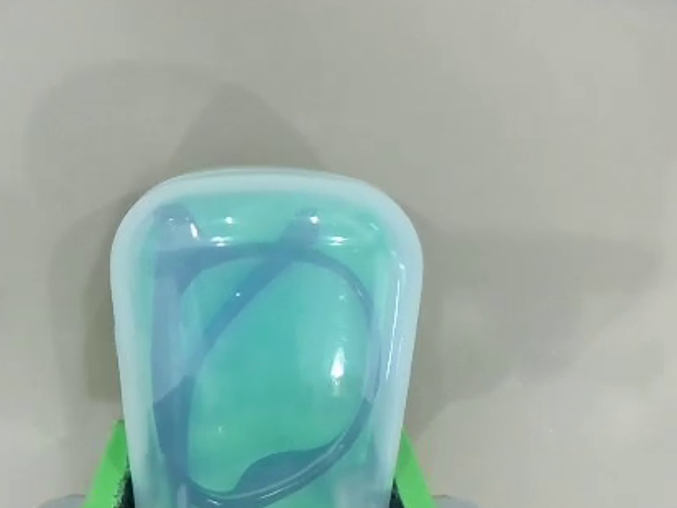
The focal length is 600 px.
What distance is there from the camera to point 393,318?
0.12 meters

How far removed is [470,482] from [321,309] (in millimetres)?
94

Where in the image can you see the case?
[255, 347]

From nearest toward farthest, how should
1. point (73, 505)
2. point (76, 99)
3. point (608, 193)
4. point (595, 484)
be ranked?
1. point (73, 505)
2. point (76, 99)
3. point (608, 193)
4. point (595, 484)

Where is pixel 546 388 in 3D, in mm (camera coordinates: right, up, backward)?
(63, -39, -168)

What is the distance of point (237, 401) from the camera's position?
11.4 cm

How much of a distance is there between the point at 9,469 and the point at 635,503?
216 millimetres

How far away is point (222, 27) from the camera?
5.05 inches

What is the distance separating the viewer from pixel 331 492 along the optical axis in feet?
0.39

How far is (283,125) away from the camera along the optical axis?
13.7cm

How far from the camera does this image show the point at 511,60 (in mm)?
142

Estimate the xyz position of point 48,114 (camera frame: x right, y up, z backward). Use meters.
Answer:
(-0.067, 0.034, -0.125)

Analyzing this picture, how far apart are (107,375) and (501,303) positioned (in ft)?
0.35

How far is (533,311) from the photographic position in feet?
0.53

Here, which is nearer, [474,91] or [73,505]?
[73,505]

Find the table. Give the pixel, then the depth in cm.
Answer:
(533,99), 14.5 cm

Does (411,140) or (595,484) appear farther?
(595,484)

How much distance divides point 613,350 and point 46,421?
0.552 ft

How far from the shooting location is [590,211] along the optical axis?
156 millimetres
